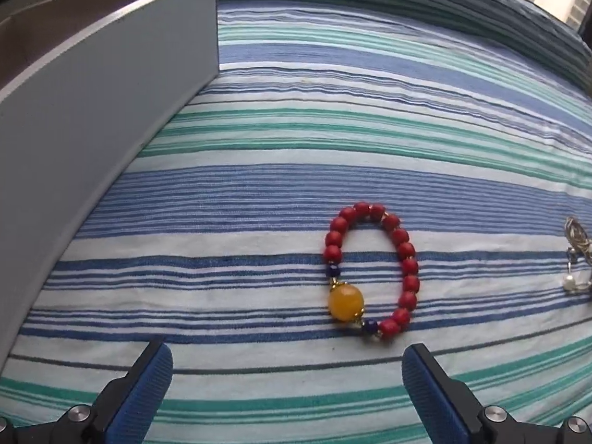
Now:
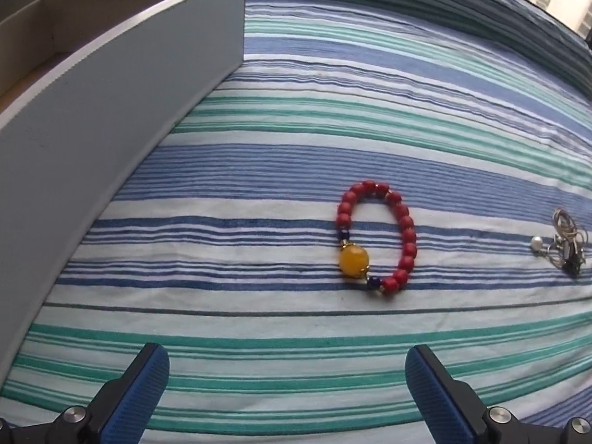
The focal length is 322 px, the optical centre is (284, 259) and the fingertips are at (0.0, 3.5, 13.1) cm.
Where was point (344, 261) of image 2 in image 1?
[334, 304]
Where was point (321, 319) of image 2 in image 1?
[309, 374]
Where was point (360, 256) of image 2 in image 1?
[352, 299]
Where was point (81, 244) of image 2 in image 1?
[43, 290]
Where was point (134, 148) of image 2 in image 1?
[99, 175]
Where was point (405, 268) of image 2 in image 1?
[406, 306]
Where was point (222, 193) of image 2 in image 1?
[192, 227]
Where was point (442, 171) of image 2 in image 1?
[444, 185]
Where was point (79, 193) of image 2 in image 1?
[39, 228]
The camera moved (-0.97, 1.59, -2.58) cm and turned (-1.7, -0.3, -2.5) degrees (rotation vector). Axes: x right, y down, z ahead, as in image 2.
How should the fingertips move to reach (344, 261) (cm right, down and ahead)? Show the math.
Same point in image 1: (334, 304)
Lens distortion: small
With the camera's turn undone = (334, 304) rotated by (1.7, 0.3, 2.5) degrees = (334, 296)
Parallax in y = 296 - 261 = 35 px
Pixels from centre = 296 - 259 = 37 px
Depth = (focal length * move down - pixels from centre * move ahead) / parallax = (322 * 1.59 - 37 * (-2.58)) / 35 = (511.98 - (-95.46)) / 35 = 607.44 / 35 = 17.4 cm
Right of the camera = (x - centre x) * depth / focal length = (344 - 284) * 17.4 / 322 = 3.2 cm
Down from the camera = (y - centre y) * depth / focal length = (261 - 259) * 17.4 / 322 = 0.1 cm
Offset = (right, down, depth) - fingertips = (3.2, 0.1, 17.4) - (0.0, 3.5, 13.1) = (3.2, -3.4, 4.3) cm
Would closing now pinch that exact spot? no
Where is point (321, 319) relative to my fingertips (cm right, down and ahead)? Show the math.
Same point in image 1: (309, 374)
Lens distortion: too large to triangulate
Depth by eye ≈ 15.9 cm
Right of the camera = (x - centre x) * depth / focal length = (321 - 284) * 15.9 / 322 = 1.8 cm
Down from the camera = (y - centre y) * depth / focal length = (319 - 259) * 15.9 / 322 = 3.0 cm
Offset = (right, down, depth) - fingertips = (1.8, 3.0, 15.9) - (0.0, 3.5, 13.1) = (1.8, -0.5, 2.8) cm
Would closing now pinch that exact spot? no
